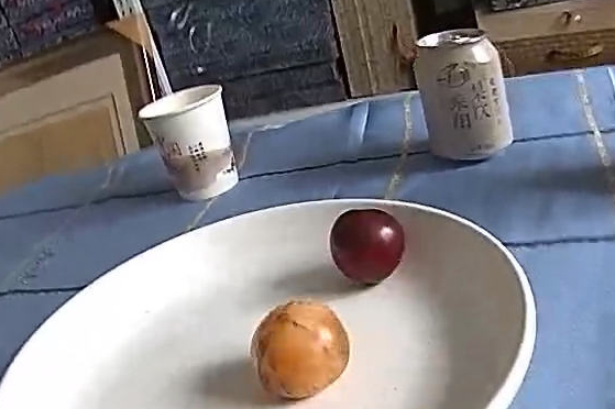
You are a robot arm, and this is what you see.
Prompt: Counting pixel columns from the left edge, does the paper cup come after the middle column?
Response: No.

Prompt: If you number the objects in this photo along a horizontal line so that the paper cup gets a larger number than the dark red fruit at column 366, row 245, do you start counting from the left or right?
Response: Right.

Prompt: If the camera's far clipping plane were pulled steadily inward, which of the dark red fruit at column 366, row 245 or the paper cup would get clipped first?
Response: The paper cup.

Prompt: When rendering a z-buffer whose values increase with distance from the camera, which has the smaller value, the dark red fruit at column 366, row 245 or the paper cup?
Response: The dark red fruit.

